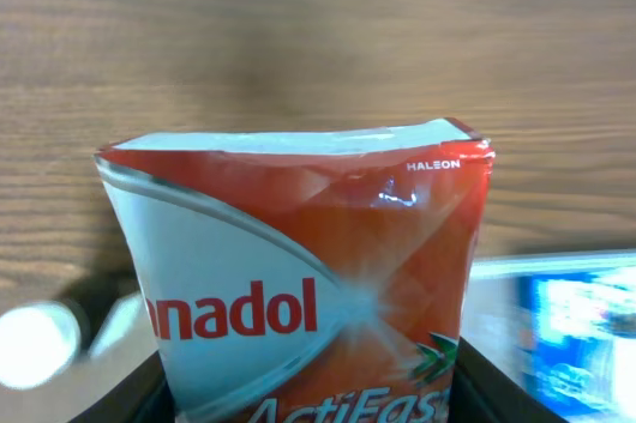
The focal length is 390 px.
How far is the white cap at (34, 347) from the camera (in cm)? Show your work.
Actual span: about 3.4 cm
Endpoints: (15, 308), (50, 378)
Span in the image = sqrt((50 - 15)^2 + (378 - 308)^2) = 78 px
Distance from the camera = focal length * actual span / span in the image = 390 * 3.4 / 78 = 17.0 cm
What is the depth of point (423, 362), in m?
0.070
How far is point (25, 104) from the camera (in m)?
0.281
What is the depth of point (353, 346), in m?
0.067
